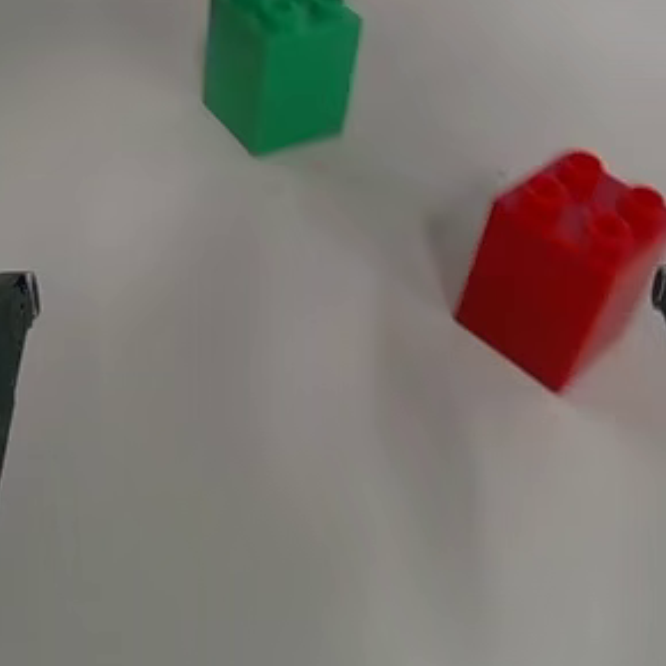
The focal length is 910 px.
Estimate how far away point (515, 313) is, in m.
0.202
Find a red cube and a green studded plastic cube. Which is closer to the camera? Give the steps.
Red cube: pixel (575, 239), depth ≈ 18.6 cm
Green studded plastic cube: pixel (283, 33), depth ≈ 23.3 cm
Comparison: 18.6 < 23.3
Closer: red cube
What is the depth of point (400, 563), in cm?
17.1
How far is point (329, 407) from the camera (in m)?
0.198
